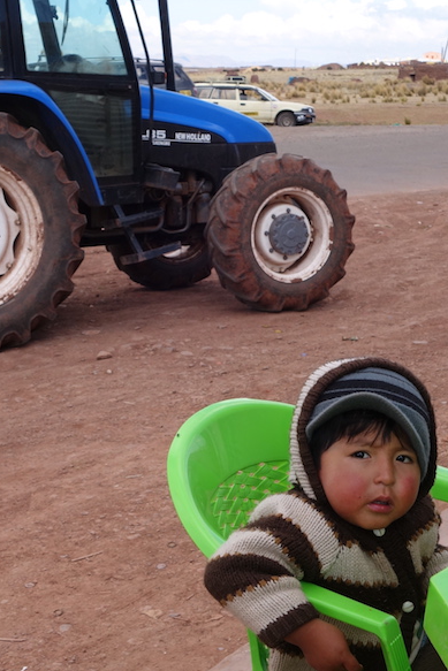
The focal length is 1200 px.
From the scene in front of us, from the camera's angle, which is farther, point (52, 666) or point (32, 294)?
point (32, 294)

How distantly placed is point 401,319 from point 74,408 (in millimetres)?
2665

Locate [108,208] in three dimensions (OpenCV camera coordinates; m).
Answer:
(-0.77, -0.85, 8.02)

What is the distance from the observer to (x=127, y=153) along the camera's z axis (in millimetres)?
7901

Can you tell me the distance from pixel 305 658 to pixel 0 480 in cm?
298

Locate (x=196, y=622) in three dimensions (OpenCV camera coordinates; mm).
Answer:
(-82, 841, 3547)

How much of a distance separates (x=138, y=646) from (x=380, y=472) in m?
1.59

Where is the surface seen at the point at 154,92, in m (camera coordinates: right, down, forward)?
(-0.47, -1.66, 8.20)

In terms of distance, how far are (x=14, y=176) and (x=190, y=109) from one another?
1790 millimetres

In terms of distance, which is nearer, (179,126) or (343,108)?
(179,126)

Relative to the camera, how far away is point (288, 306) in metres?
8.16

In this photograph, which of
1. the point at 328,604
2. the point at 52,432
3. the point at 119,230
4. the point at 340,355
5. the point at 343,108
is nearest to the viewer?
the point at 328,604

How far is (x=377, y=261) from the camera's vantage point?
1009 centimetres

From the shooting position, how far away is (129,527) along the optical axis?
4.26 m

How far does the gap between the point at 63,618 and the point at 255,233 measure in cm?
475

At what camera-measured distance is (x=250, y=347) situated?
23.4 ft

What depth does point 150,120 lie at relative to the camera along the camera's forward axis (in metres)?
8.07

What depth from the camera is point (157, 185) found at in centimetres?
799

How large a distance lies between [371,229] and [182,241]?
137 inches

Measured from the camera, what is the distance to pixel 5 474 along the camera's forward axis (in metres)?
4.91

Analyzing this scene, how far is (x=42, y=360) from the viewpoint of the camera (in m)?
6.93

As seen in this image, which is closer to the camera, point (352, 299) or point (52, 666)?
point (52, 666)

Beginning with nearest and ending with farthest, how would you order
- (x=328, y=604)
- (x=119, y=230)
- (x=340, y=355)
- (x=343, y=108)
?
(x=328, y=604)
(x=340, y=355)
(x=119, y=230)
(x=343, y=108)
